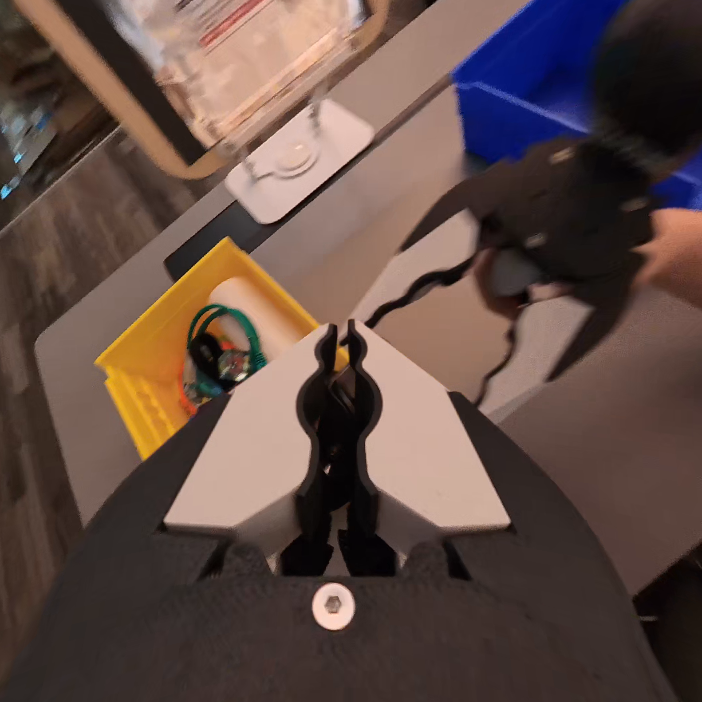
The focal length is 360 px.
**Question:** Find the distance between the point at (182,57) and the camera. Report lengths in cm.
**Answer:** Close to 37.9 centimeters.

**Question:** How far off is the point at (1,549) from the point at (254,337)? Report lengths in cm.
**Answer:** Somewhere around 182.3 centimeters.

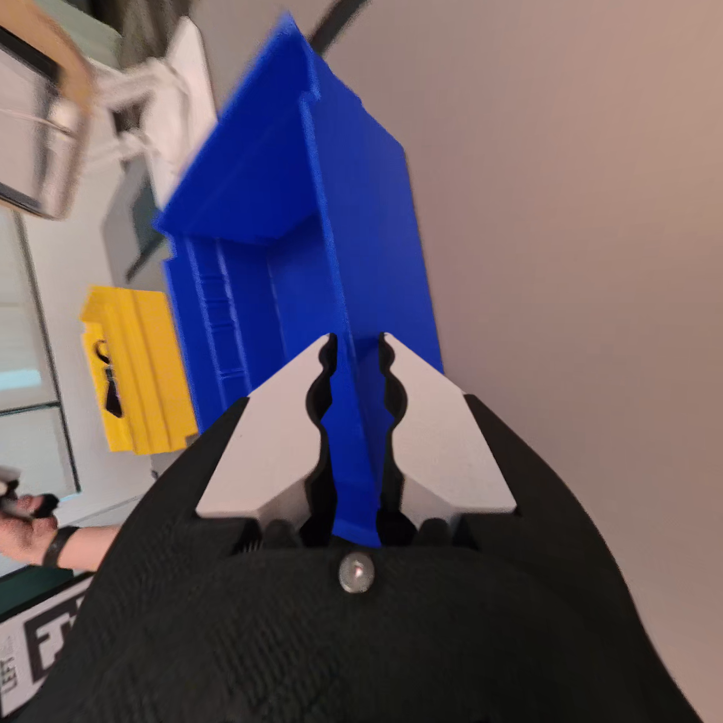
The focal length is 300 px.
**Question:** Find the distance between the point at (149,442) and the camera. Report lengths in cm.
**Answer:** Close to 49.4 centimeters.

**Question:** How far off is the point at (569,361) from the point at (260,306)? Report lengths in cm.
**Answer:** Somewhere around 27.3 centimeters.

